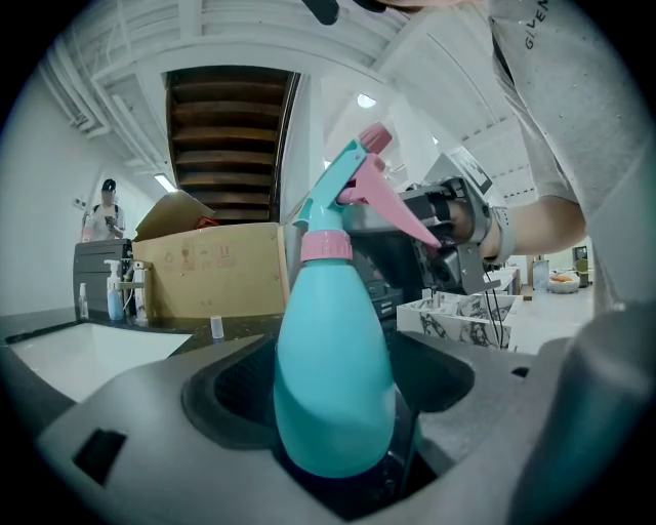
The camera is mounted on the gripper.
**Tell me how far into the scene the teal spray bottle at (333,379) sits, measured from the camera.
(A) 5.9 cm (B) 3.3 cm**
A

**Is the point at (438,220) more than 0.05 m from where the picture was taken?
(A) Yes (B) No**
A

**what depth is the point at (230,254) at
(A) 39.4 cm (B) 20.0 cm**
A

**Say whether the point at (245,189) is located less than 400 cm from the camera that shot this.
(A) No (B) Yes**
B

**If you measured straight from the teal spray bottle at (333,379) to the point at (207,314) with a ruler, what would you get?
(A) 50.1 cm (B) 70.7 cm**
A

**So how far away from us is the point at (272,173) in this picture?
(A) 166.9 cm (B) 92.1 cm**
A

